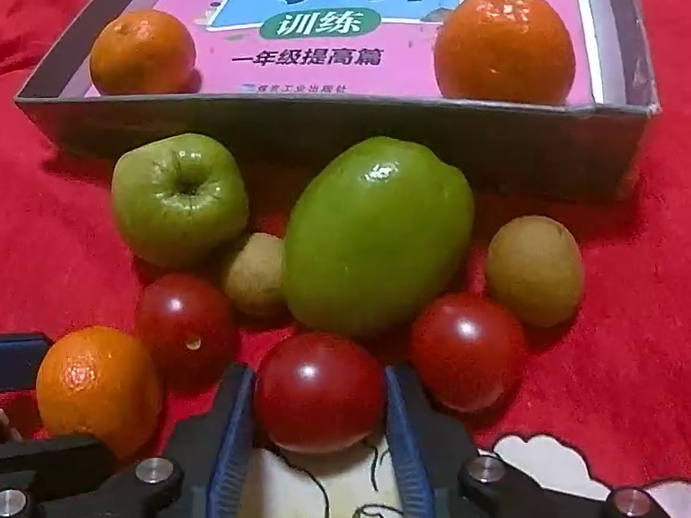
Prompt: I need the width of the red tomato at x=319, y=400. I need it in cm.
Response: around 3.0 centimetres

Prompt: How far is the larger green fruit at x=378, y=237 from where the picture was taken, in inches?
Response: around 4.3 inches

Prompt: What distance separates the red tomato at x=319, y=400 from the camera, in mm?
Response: around 102 millimetres

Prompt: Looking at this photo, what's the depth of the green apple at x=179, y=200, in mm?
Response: around 125 millimetres

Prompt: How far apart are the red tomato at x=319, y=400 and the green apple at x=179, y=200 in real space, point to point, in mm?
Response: around 63 millimetres

